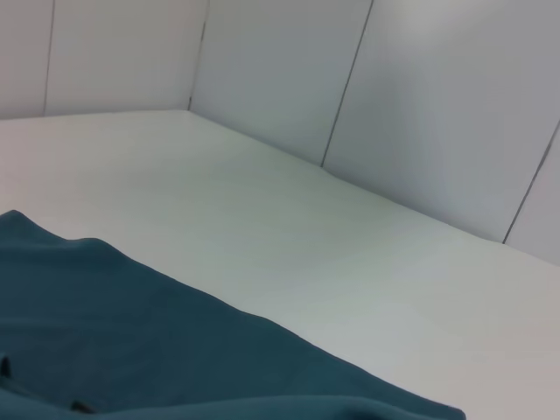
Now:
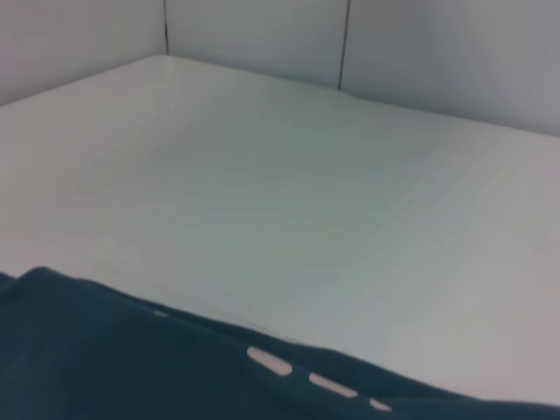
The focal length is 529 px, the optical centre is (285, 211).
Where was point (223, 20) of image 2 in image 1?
[240, 94]
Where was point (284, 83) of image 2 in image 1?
[278, 152]
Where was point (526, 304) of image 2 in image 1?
[413, 329]
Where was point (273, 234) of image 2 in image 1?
[244, 248]
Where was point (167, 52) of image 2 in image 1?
[188, 108]
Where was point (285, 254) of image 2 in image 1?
[250, 262]
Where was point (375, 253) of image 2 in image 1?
[316, 276]
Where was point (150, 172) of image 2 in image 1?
[159, 189]
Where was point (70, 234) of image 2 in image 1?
[94, 214]
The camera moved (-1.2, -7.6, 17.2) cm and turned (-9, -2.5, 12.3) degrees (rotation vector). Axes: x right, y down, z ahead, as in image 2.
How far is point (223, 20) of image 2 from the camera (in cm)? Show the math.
Match in image 1: (240, 94)
Lens distortion: small
With the camera's turn undone = (240, 94) rotated by (9, 2.5, -12.3) degrees = (227, 15)
Disparity in y = 15 - 20 = -5 px, too small to triangulate
Depth ≈ 98.0 cm
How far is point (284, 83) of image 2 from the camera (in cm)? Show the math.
Match in image 1: (278, 152)
Lens distortion: small
With the camera's turn undone = (278, 152) rotated by (9, 2.5, -12.3) degrees = (279, 67)
Disparity in y = 67 - 83 = -16 px
Pixels from centre = 67 - 211 = -144 px
Depth = (focal length * move down - pixels from centre * move ahead) / disparity = (529 * (-7.6) - (-144) * 17.2) / (-16) = (-4020.4 - (-2476.8)) / (-16) = -1543.6 / (-16) = 96.5 cm
